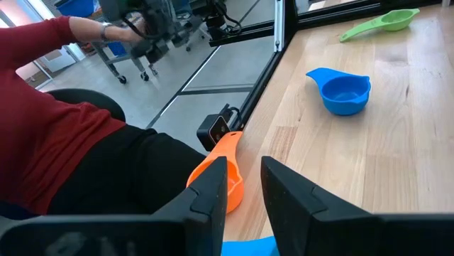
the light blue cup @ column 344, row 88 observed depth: 0.351 m
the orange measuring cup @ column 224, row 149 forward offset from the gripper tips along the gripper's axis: 0.196 m
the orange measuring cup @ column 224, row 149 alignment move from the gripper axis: 0.011 m to the left, 0.088 m down
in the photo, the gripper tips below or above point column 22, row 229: above
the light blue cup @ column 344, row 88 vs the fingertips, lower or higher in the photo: higher
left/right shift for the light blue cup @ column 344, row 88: 0.172 m to the right
